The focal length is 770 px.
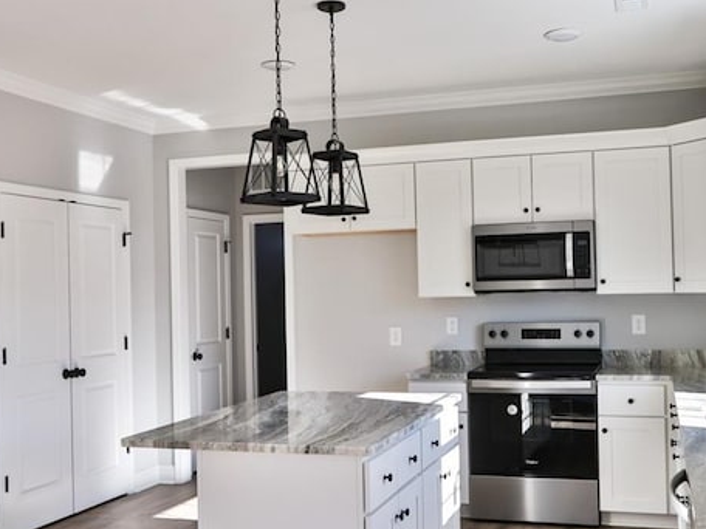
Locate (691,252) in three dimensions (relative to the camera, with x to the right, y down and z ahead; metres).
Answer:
(1.87, -0.06, 4.13)

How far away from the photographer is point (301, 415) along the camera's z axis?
3072mm

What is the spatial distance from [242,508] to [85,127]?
3.32 meters

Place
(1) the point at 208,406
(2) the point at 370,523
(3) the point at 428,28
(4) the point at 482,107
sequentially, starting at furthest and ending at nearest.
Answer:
(1) the point at 208,406 > (4) the point at 482,107 > (3) the point at 428,28 > (2) the point at 370,523

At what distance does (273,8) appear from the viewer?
11.4 feet

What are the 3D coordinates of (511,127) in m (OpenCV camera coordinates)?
(1.02, -0.88, 4.87)

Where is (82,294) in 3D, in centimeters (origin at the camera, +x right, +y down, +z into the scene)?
(-171, 19, 500)

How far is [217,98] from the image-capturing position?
199 inches

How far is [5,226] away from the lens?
176 inches

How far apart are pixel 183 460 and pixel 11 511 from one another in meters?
1.39

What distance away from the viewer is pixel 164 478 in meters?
5.67

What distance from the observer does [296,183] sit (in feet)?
16.6

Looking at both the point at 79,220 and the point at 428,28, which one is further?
the point at 79,220

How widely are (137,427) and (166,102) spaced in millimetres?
2241

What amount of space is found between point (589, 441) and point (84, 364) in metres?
3.14

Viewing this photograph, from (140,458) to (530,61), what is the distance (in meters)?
3.74

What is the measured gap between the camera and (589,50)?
4.06 m

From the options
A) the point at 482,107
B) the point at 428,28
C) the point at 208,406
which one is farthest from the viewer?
the point at 208,406

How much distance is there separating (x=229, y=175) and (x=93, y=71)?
2.31 meters

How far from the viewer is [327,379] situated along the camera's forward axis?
209 inches

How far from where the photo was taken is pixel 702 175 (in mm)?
4100

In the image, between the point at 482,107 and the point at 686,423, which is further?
the point at 482,107

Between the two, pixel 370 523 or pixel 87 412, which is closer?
pixel 370 523
